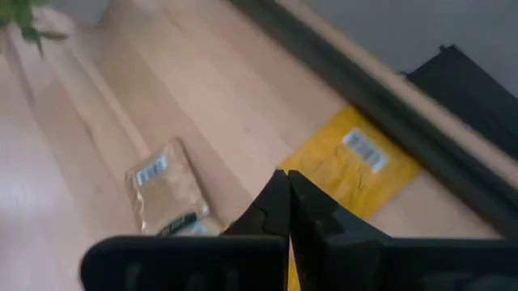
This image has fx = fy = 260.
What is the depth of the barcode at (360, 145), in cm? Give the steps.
Real size ≈ 3.0 cm
Edge pixels: (348, 133), (382, 167)
Size in pixels = √((382 - 348)² + (167 - 133)²) = 48 px
Distance from the camera = focal length × real size / size in pixels = 260 × 3.0 / 48 = 16.2 cm
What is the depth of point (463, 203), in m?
0.15
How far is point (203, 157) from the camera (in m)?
0.22
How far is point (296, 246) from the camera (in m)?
0.08
